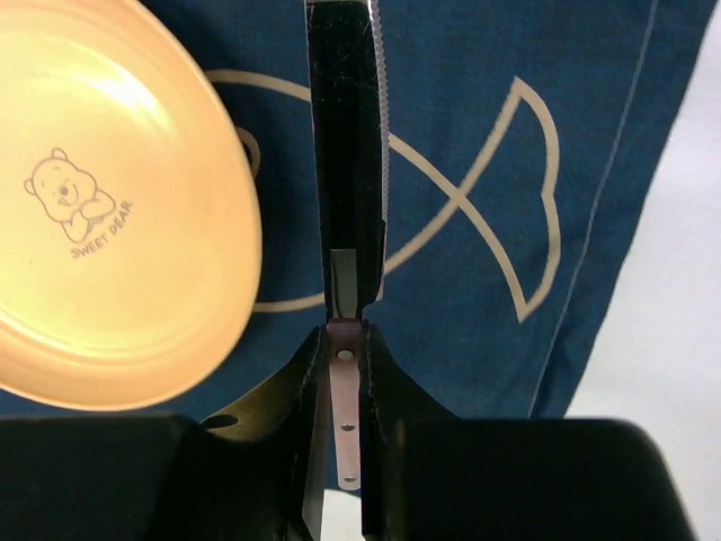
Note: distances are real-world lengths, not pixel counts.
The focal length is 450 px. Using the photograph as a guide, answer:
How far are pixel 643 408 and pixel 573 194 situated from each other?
0.122 metres

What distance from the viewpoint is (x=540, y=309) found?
0.206m

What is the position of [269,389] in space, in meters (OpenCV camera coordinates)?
(-0.019, 0.024, 0.090)

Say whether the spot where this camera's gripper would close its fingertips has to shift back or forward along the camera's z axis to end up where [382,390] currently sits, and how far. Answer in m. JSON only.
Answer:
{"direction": "back", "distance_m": 0.061}

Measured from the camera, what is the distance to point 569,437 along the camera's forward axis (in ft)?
0.108

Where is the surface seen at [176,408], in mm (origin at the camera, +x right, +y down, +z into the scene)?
(-108, 78, 256)

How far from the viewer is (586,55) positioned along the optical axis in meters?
0.163

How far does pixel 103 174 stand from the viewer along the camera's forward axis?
199 mm

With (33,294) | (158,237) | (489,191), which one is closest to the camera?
(489,191)

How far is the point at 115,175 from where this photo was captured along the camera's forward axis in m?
0.199

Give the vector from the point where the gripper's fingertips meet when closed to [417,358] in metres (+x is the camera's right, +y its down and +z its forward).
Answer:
(0.033, 0.024, 0.075)

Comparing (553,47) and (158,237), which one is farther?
(158,237)

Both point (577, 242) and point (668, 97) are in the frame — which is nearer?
point (668, 97)

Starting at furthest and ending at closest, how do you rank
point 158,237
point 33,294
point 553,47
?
point 33,294, point 158,237, point 553,47

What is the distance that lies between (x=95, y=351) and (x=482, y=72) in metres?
0.230

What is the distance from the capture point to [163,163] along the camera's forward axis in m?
0.193

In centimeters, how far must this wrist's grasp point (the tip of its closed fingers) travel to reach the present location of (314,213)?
6.9

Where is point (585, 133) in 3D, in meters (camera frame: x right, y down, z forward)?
(0.087, -0.055, 0.174)

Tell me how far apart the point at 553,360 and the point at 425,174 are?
111 mm

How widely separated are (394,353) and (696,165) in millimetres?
152

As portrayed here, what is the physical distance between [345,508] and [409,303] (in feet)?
0.504

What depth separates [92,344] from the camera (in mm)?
234

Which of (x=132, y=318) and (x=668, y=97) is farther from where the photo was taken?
(x=132, y=318)

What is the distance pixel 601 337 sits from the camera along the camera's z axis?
20.9cm

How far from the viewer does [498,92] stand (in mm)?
171

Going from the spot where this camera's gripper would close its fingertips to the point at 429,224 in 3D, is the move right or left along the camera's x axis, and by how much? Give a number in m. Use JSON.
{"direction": "right", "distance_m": 0.035}

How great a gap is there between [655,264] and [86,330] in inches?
10.99
